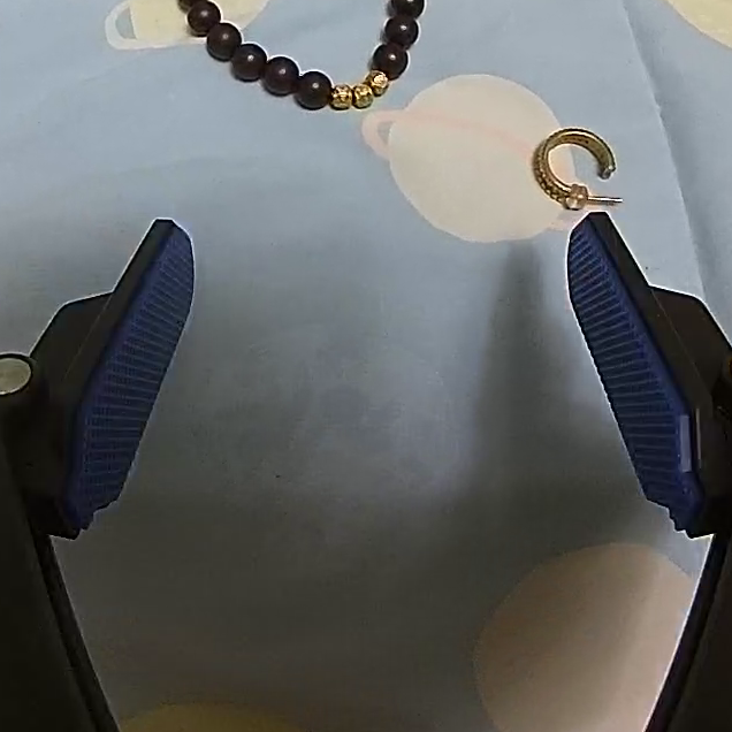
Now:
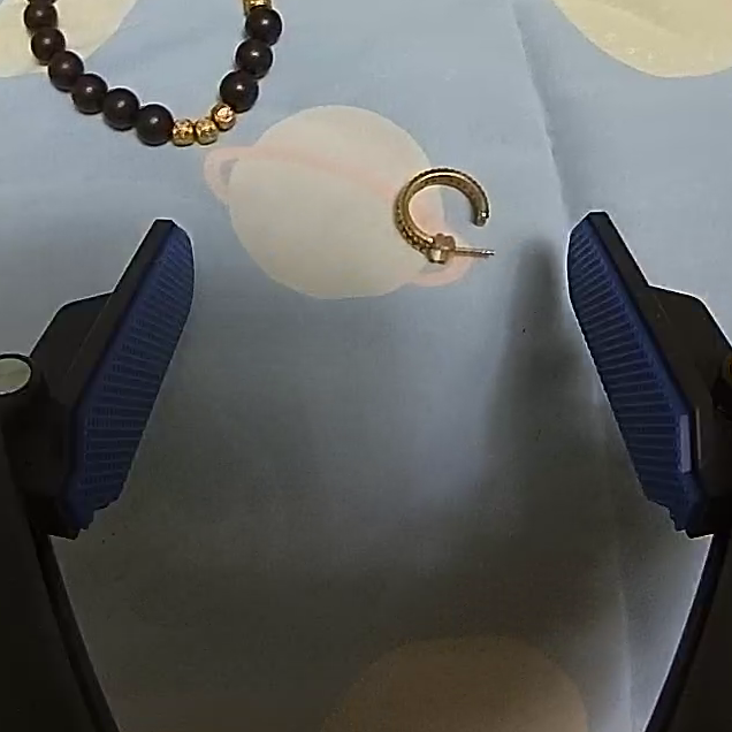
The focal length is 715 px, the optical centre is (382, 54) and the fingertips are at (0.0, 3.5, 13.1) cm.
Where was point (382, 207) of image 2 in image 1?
[523, 162]
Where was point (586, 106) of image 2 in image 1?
[687, 78]
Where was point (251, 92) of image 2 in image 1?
[401, 61]
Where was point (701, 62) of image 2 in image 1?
out of view
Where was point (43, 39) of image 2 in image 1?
[199, 12]
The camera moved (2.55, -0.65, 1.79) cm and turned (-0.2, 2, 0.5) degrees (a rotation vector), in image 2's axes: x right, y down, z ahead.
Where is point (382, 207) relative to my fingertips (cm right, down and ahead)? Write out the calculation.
Match in image 1: (523, 162)
Lens distortion: small
With the camera's turn undone = (523, 162) rotated by (0.2, -2, -0.5) degrees = (498, 158)
Disparity in x = 498 - 382 = 116 px
Pixels from centre = 498 - 382 = 116 px
Depth = (focal length * move right - pixels from centre * move ahead) / disparity = (715 * 2.55 - 116 * 1.79) / 116 = (1823.25 - 207.64) / 116 = 1615.61 / 116 = 13.9 cm
Right of the camera = (x - centre x) * depth / focal length = (382 - 382) * 13.9 / 715 = 0.0 cm
Down from the camera = (y - centre y) * depth / focal length = (207 - 54) * 13.9 / 715 = 3.0 cm
Offset = (right, down, depth) - fingertips = (0.0, 3.0, 13.9) - (0.0, 3.5, 13.1) = (0.0, -0.5, 0.8) cm
Would the fingertips close on that exact spot? maybe
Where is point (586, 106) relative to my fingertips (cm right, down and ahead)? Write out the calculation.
Match in image 1: (687, 78)
Lens distortion: too large to triangulate
Depth ~ 15.0 cm
Right of the camera = (x - centre x) * depth / focal length = (586 - 382) * 15.0 / 715 = 4.3 cm
Down from the camera = (y - centre y) * depth / focal length = (106 - 54) * 15.0 / 715 = 1.1 cm
Offset = (right, down, depth) - fingertips = (4.3, 1.1, 15.0) - (0.0, 3.5, 13.1) = (4.3, -2.4, 1.9) cm
Would the fingertips close on that exact spot? no
